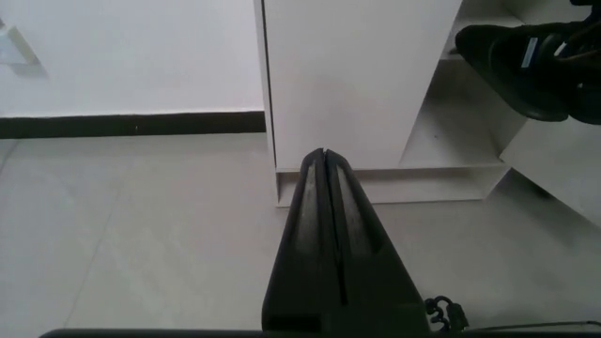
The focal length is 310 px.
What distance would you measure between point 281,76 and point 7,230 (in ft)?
1.876

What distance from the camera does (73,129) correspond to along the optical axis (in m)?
0.651

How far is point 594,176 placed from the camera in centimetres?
40.2

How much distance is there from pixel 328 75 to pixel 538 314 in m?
0.492

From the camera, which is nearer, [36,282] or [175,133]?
[36,282]

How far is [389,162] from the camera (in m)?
0.491

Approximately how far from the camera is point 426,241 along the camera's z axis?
0.545 meters

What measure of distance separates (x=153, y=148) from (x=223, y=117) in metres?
0.165

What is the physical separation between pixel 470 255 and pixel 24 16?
2.810 ft

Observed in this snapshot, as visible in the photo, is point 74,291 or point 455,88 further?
point 455,88

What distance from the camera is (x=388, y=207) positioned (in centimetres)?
58.9

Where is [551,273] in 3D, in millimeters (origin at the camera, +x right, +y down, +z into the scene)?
(431, 170, 510)

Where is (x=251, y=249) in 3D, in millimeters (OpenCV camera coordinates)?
(-82, 130, 523)

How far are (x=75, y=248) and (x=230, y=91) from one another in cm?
39.7

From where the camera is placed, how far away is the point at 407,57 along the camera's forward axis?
351 millimetres

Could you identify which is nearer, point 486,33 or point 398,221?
point 486,33

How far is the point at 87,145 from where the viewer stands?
25.94 inches

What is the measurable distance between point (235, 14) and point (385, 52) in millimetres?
298

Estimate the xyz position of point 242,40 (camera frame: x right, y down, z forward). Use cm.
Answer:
(-10.1, -24.0, 54.8)

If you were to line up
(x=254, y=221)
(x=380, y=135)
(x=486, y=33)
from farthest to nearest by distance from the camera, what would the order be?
1. (x=254, y=221)
2. (x=380, y=135)
3. (x=486, y=33)

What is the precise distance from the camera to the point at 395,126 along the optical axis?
1.409 feet

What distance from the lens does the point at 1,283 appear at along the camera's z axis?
18.97 inches

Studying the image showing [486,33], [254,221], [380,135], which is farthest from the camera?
[254,221]
